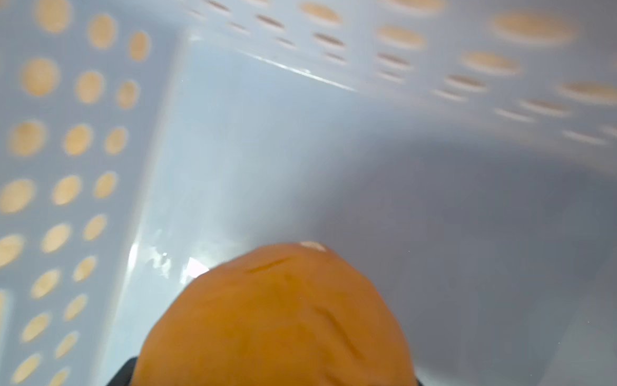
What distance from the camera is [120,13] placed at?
0.09 metres

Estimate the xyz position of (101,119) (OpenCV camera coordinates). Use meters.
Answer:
(-0.063, -0.021, 0.099)

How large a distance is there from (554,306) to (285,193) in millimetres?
81

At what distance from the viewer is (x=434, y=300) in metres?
0.12

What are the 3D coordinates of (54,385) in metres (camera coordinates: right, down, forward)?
(-0.095, 0.067, 0.124)

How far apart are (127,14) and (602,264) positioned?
14.4 cm

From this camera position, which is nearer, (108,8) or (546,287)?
(108,8)

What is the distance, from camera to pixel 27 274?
0.311 ft

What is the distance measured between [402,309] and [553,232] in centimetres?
4.6

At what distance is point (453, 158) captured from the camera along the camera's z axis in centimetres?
10.9

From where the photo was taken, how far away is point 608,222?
10.4cm

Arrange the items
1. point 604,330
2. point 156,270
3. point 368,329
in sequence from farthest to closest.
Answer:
point 156,270
point 604,330
point 368,329

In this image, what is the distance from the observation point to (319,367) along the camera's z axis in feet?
0.23

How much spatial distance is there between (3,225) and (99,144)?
33mm

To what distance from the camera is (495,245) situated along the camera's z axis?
110 millimetres

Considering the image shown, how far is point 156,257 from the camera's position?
0.13 metres

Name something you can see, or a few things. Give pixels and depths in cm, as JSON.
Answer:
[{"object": "wrinkled potato", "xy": [268, 374], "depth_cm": 7.0}]

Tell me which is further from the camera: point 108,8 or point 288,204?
point 288,204
